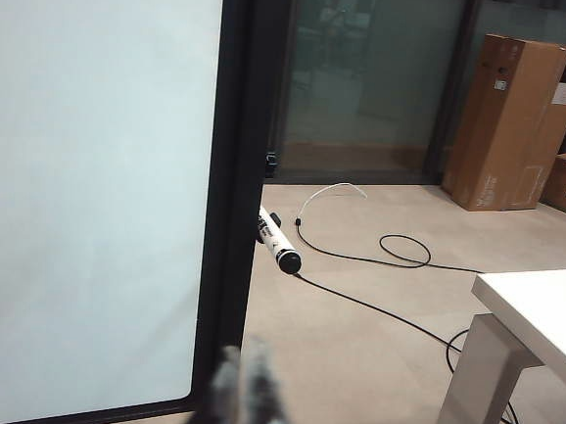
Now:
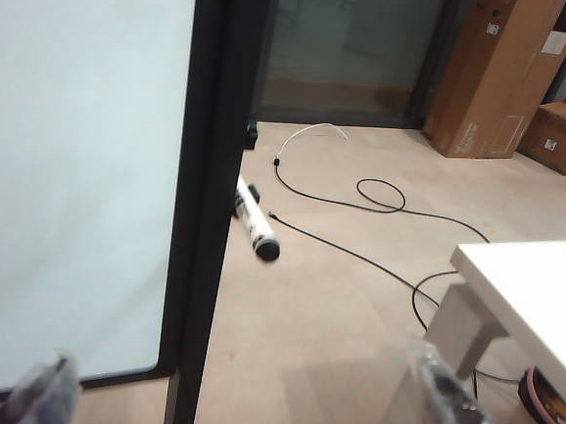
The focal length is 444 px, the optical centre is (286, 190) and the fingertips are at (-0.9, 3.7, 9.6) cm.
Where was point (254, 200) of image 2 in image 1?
[276, 225]
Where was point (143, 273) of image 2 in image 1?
[174, 299]
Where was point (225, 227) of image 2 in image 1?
[251, 248]
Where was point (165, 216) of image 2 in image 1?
[194, 241]
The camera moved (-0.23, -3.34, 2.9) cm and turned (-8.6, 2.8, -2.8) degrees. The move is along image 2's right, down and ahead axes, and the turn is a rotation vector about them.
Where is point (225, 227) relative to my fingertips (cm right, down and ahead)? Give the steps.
In image 1: (251, 248)
Lens distortion: small
Corrected for the turn = (251, 248) rotated by (8.6, -2.8, 2.8) degrees = (228, 179)
Disparity in y = 179 − 227 = -48 px
Pixels from centre = 179 − 190 = -11 px
Depth = (focal length × move down − pixels from centre × move ahead) / disparity = (444 × (-3.34) − (-11) × 2.9) / (-48) = (-1482.96 − (-31.9)) / (-48) = -1451.06 / (-48) = 30.2 cm
Right of the camera = (x − centre x) × depth / focal length = (225 − 286) × 30.2 / 444 = -4.1 cm
Down from the camera = (y − centre y) × depth / focal length = (227 − 190) × 30.2 / 444 = 2.5 cm
Offset = (right, down, depth) − fingertips = (-4.1, 2.5, 30.2) − (-0.9, 3.7, 9.6) = (-3.2, -1.2, 20.6) cm
Is that point where the fingertips would close? no
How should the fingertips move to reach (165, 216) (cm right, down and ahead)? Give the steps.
In image 1: (194, 241)
Lens distortion: small
Corrected for the turn = (194, 241) rotated by (8.6, -2.8, 2.8) degrees = (171, 169)
Disparity in y = 169 − 216 = -47 px
Pixels from centre = 169 − 190 = -21 px
Depth = (focal length × move down − pixels from centre × move ahead) / disparity = (444 × (-3.34) − (-21) × 2.9) / (-47) = (-1482.96 − (-60.9)) / (-47) = -1422.06 / (-47) = 30.3 cm
Right of the camera = (x − centre x) × depth / focal length = (165 − 286) × 30.3 / 444 = -8.3 cm
Down from the camera = (y − centre y) × depth / focal length = (216 − 190) × 30.3 / 444 = 1.8 cm
Offset = (right, down, depth) − fingertips = (-8.3, 1.8, 30.3) − (-0.9, 3.7, 9.6) = (-7.4, -1.9, 20.7) cm
Is that point where the fingertips would close? no
